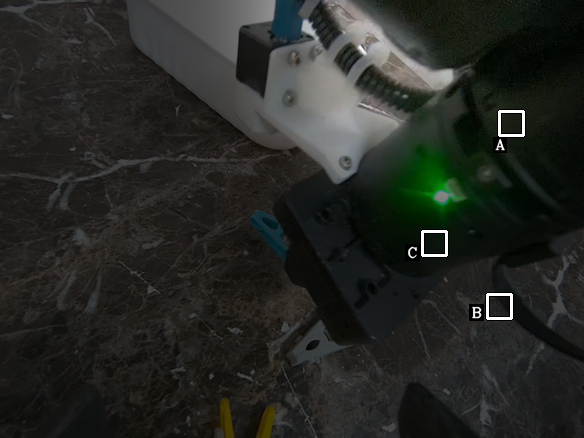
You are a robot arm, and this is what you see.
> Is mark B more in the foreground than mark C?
no
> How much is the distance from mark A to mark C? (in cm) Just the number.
4.2
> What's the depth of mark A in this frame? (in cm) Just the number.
9.1
